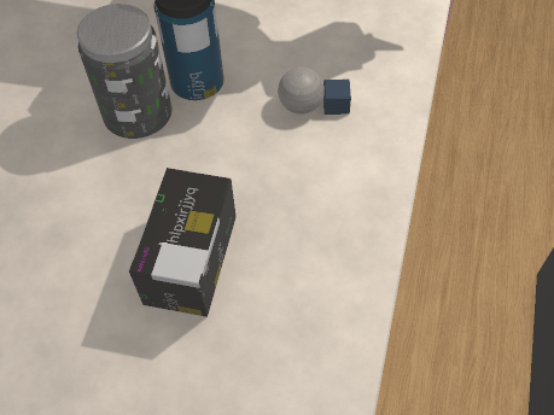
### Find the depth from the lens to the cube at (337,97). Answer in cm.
approximately 84.1cm

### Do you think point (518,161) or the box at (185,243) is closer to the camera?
the box at (185,243)

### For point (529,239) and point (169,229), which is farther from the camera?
point (529,239)

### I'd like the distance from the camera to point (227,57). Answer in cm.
approximately 92.3cm

